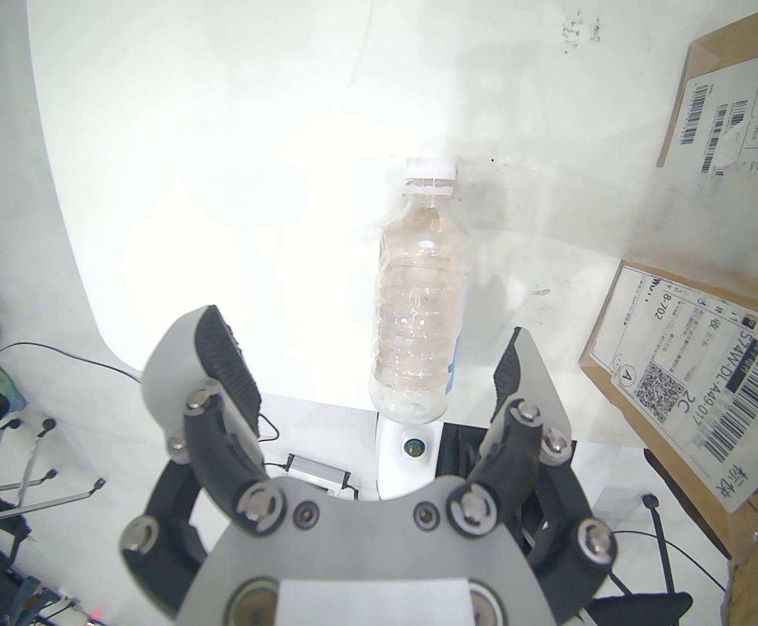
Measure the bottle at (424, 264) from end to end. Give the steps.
Real size ≈ 17.5 cm
Edge pixels: (409, 423), (434, 159)
Size in pixels = √((434 - 409)² + (423 - 159)²) = 265 px
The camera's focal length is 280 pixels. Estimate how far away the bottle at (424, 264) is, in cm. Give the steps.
Depth = focal length · real size / size in pixels = 280 · 17.5 / 265 = 18.5 cm
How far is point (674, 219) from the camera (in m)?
0.183
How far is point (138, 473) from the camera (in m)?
1.457
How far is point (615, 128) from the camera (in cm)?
16.8
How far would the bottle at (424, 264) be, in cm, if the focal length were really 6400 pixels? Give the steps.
Depth = focal length · real size / size in pixels = 6400 · 17.5 / 265 = 422.6 cm
